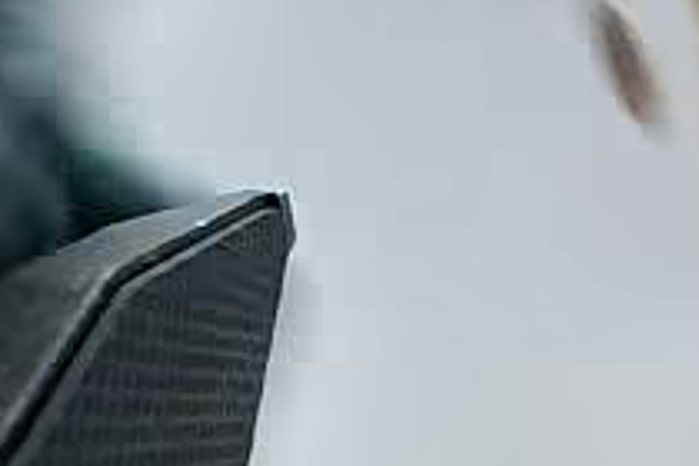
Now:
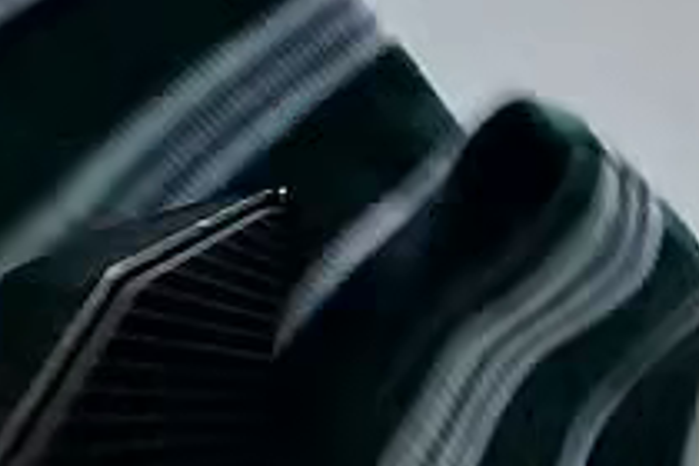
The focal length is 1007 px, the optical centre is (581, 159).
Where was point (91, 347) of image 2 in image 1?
on the gripper
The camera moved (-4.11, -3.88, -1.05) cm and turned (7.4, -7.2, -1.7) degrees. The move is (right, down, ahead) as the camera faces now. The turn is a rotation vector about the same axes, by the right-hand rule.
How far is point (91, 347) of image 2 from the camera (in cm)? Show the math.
Match in image 1: it moves with the camera, so can't triangulate
Depth ≈ 6.7 cm
